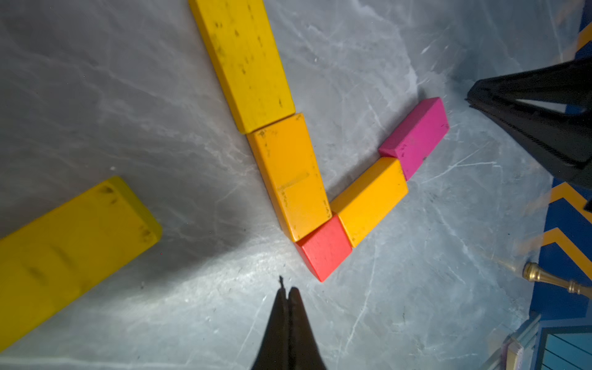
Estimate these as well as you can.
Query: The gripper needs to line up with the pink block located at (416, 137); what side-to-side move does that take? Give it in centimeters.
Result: 9.3 centimeters to the right.
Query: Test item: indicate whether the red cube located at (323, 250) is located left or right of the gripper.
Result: Right.
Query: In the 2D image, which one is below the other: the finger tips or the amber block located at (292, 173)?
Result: The finger tips.
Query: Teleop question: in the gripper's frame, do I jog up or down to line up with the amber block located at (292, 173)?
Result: Up.
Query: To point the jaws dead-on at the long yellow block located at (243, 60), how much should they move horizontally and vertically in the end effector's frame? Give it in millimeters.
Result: 21 millimeters to the left, 91 millimeters up.
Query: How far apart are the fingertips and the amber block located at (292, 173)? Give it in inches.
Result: 2.2 inches.
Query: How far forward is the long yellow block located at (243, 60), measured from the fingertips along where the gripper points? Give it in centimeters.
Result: 4.3 centimeters.
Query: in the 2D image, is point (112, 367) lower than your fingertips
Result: Yes.
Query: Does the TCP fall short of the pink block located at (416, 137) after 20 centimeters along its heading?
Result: No.
